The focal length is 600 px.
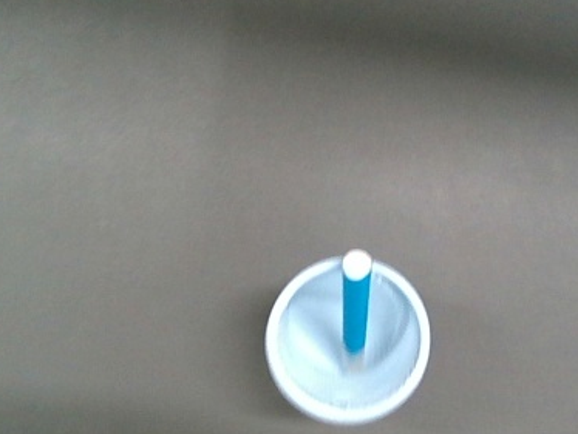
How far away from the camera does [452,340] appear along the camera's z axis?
0.417 meters

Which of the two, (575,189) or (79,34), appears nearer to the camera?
(575,189)

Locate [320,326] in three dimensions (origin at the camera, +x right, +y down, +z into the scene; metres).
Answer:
(0.023, 0.076, 0.413)

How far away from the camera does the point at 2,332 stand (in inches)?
17.11

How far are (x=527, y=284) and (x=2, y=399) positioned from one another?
38.1cm

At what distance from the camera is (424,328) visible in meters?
0.327

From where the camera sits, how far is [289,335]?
399mm

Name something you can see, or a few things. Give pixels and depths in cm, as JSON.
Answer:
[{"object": "cup", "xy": [350, 343], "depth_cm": 37.1}]

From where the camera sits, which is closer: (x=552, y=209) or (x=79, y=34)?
(x=552, y=209)

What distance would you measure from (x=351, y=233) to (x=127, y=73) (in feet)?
0.644

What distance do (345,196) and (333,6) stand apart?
0.139 meters

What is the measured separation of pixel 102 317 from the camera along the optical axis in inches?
17.00

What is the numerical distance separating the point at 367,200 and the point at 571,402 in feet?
0.689

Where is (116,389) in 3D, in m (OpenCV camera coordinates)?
(-0.120, 0.122, 0.427)

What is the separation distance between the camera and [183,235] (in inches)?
17.08

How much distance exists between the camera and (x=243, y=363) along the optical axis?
0.424 meters

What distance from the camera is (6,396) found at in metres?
0.431
